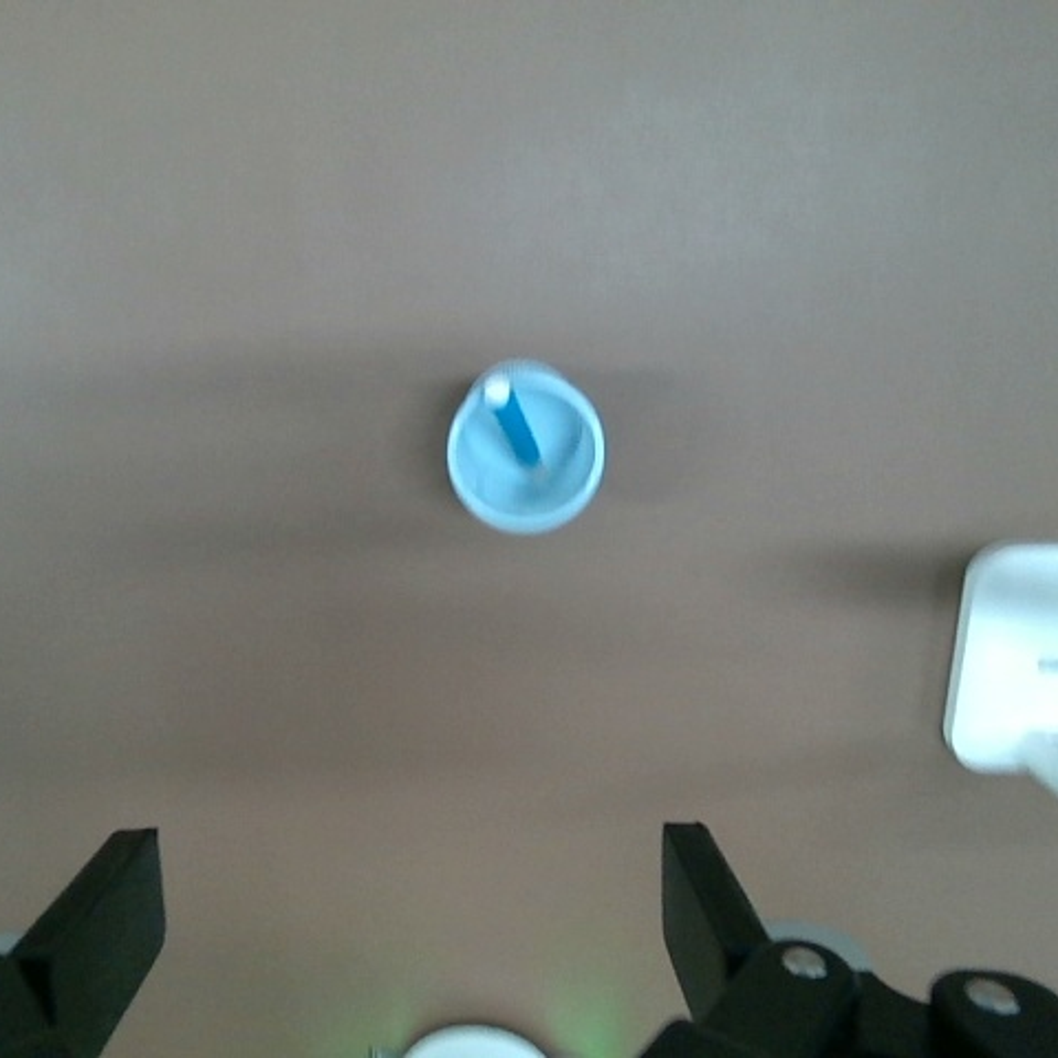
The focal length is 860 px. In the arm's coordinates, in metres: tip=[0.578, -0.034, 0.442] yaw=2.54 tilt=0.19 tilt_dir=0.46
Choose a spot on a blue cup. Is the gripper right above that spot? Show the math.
Blue cup: at (514, 497)
Where the gripper would land: (504, 444)
Gap right in the image ≈ 0.009 m
Gap up in the image ≈ -0.027 m
Image right, in the arm's axes = (cos(yaw), sin(yaw)) = (cos(2.54), sin(2.54)) = (-0.824, 0.566)
Image up, in the arm's axes = (-sin(yaw), cos(yaw)) = (-0.566, -0.824)
Move = gap right · image right + gap up · image up = 0.009 · (-0.824, 0.566) + (-0.027) · (-0.566, -0.824) = (0.008, 0.027) m
New position = tip + move = (0.578, -0.034) + (0.008, 0.027) = (0.586, -0.007) m
Length of the move = √(0.008² + 0.027²) = 0.028 m
Lined up (within 0.02 m)? 0.028 ≥ 0.02, so no
